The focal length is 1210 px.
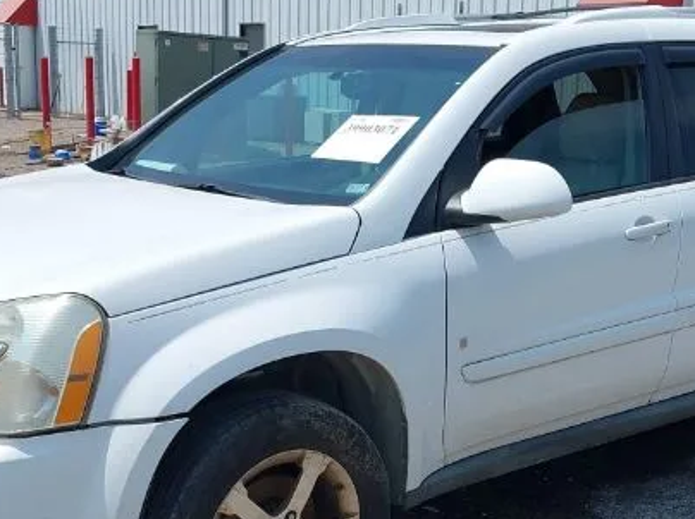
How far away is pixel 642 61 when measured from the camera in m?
4.43

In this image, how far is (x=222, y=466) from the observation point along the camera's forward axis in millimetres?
3126

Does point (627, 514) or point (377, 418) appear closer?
point (377, 418)

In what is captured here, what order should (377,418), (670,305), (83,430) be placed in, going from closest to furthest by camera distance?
1. (83,430)
2. (377,418)
3. (670,305)

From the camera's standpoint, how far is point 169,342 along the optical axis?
3.11 m

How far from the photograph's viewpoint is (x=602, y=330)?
13.4 ft

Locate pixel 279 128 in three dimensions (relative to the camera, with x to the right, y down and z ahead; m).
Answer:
(-0.24, -0.47, 4.40)

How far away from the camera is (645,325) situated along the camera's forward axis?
4218 mm

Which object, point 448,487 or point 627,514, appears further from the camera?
point 627,514

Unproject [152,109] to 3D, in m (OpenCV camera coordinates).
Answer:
(-2.74, -2.11, 17.26)

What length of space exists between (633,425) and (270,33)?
18.6 m

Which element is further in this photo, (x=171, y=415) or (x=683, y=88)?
(x=683, y=88)

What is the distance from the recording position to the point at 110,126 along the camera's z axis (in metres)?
22.6

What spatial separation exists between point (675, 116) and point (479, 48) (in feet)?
2.91

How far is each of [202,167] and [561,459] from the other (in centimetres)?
204

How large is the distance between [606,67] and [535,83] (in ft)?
1.35

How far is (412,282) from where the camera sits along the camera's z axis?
3.54 metres

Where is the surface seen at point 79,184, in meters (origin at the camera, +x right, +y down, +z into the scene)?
(-0.93, -0.26, 4.26)

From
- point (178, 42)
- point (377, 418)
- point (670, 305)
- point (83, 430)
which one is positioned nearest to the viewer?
point (83, 430)

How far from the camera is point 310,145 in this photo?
4103 millimetres

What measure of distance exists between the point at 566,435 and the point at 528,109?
1122 millimetres

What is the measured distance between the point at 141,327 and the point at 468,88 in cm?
141

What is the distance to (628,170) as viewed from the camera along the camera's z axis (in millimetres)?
4287
